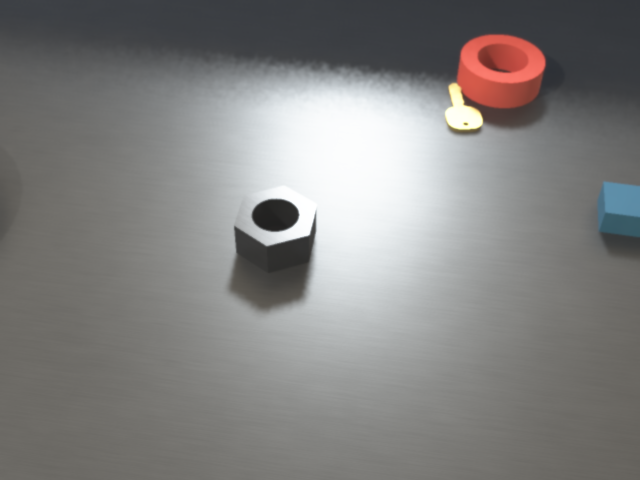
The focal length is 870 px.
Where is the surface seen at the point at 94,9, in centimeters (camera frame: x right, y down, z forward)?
(-15.9, -16.2, 61.4)

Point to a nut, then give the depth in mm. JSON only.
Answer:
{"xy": [271, 214], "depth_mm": 460}

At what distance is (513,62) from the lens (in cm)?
56.2

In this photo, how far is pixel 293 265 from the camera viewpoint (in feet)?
1.464

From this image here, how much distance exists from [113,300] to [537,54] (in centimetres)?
30.4

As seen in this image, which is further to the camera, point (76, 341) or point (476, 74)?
point (476, 74)

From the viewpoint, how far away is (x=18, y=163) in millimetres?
500

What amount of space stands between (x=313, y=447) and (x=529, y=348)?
115 millimetres

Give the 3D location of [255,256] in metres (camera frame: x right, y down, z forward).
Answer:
(-0.033, 0.008, 0.442)

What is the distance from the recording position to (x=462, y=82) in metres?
0.549

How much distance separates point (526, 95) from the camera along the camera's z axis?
21.21 inches

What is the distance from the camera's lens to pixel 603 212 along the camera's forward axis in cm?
46.2

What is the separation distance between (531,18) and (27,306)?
0.394m

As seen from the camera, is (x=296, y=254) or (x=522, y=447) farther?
(x=296, y=254)

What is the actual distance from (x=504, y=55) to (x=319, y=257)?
0.207 m

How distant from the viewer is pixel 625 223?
0.460m

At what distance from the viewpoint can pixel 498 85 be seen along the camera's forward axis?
0.530 meters

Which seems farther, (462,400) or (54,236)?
(54,236)
